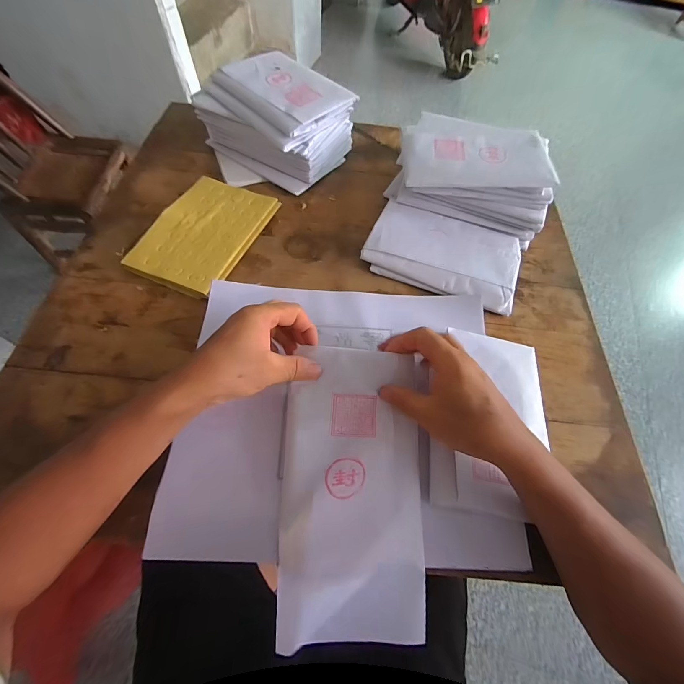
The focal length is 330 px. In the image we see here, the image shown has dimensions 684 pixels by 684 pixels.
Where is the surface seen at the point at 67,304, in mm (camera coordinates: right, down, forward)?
(-331, -45, 400)

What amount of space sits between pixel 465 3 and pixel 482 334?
2235mm

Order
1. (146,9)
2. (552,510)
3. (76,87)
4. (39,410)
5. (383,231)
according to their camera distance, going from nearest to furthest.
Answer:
(552,510) → (39,410) → (383,231) → (146,9) → (76,87)

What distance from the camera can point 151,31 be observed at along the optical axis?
1021mm

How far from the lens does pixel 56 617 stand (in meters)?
0.69

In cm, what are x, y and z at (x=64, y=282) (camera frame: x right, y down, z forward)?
(-34.8, -7.5, 41.6)

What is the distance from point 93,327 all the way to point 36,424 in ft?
0.38

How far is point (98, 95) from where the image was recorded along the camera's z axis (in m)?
1.43

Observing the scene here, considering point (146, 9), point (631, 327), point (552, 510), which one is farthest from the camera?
point (631, 327)

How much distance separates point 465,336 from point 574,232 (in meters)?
1.43

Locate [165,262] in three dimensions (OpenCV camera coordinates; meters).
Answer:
(-0.229, -0.103, 0.429)

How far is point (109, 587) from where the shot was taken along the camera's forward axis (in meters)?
0.78

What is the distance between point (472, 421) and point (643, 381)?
130.9 centimetres

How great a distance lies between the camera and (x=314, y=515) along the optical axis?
291 millimetres

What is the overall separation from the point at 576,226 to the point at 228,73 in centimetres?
153.2

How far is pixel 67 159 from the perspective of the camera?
1055 mm

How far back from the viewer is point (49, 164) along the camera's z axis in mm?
1036

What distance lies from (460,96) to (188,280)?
2398 mm

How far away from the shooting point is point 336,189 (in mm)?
536

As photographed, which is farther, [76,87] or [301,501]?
[76,87]

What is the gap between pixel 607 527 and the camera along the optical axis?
0.25 metres

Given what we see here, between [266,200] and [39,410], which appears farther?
[266,200]
